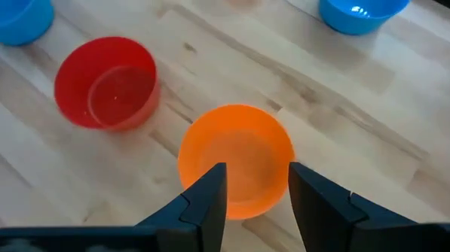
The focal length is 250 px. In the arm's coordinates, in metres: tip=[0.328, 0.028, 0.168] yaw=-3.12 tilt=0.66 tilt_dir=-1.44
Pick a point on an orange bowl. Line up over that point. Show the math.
Orange bowl: pixel (237, 136)
Going straight down, the gripper lands at: (262, 195)
Gap right in the image ≈ -0.029 m
Gap up in the image ≈ 0.071 m
Image right, in the arm's axes = (cos(yaw), sin(yaw)) = (cos(-3.12), sin(-3.12)) = (-1.000, -0.022)
Image up, in the arm's axes = (-sin(yaw), cos(yaw)) = (0.022, -1.000)
Move = gap right × image right + gap up × image up = -0.029 × (-1.000, -0.022) + 0.071 × (0.022, -1.000) = (0.031, -0.070) m
New position = tip + move = (0.328, 0.028) + (0.031, -0.070) = (0.359, -0.042) m
Length of the move = √(0.031² + (-0.070)²) = 0.077 m
Lined up before moving (within 0.02 m)? 0.077 ≥ 0.02, so no
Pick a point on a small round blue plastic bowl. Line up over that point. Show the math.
Small round blue plastic bowl: pixel (354, 17)
Going straight down, the gripper lands at: (262, 195)
Gap right in the image ≈ 0.119 m
Gap up in the image ≈ 0.213 m
Image right, in the arm's axes = (cos(yaw), sin(yaw)) = (cos(-3.12), sin(-3.12)) = (-1.000, -0.022)
Image up, in the arm's axes = (-sin(yaw), cos(yaw)) = (0.022, -1.000)
Move = gap right × image right + gap up × image up = 0.119 × (-1.000, -0.022) + 0.213 × (0.022, -1.000) = (-0.114, -0.216) m
New position = tip + move = (0.328, 0.028) + (-0.114, -0.216) = (0.214, -0.188) m
Length of the move = √((-0.114)² + (-0.216)²) = 0.244 m
Lined up before moving (within 0.02 m)? 0.244 ≥ 0.02, so no
